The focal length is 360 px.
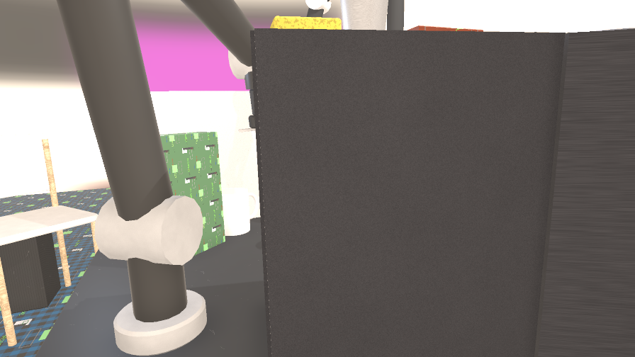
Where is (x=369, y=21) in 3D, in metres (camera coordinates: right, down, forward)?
(0.066, -0.199, 0.451)

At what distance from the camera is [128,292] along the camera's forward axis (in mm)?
640

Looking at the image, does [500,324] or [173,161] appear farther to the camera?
[173,161]

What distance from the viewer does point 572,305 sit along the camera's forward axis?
369 millimetres

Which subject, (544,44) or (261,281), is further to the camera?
(261,281)

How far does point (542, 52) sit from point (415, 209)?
18.7 cm

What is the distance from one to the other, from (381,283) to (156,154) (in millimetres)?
316

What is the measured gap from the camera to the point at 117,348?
19.10 inches

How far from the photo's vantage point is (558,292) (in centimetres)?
36.8

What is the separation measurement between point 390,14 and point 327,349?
880 millimetres

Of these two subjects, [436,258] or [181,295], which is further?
[181,295]

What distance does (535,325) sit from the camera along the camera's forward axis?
38.6 centimetres

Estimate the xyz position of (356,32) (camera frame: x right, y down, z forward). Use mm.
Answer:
(33, -123, 300)

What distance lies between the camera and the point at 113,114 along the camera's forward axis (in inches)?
16.08

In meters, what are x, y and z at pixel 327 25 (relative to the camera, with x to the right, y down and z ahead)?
(0.011, -0.159, 0.370)

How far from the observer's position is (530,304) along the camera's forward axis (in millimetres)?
380

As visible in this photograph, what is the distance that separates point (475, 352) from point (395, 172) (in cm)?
22.0

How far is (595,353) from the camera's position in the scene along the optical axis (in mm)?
373

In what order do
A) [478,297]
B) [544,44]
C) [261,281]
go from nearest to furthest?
[544,44], [478,297], [261,281]

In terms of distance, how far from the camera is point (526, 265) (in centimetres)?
37.0

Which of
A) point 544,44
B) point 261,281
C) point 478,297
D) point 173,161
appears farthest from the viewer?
point 173,161

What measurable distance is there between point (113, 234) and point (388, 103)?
38.3 centimetres

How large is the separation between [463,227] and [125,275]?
0.653 metres
